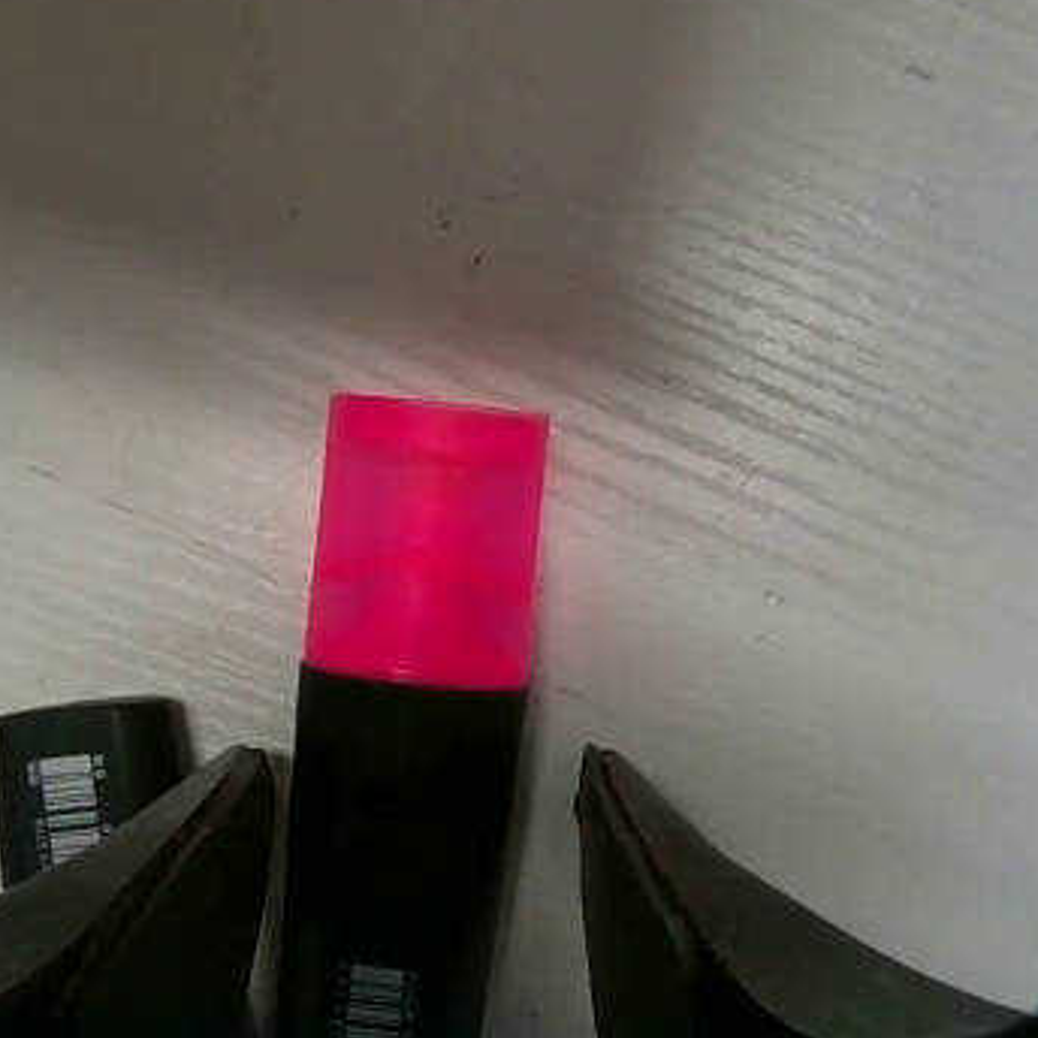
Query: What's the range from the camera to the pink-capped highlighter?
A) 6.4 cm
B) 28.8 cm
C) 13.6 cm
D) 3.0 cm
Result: C
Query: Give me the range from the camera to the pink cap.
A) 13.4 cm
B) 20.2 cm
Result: A
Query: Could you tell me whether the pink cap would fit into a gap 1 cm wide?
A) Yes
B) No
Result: B
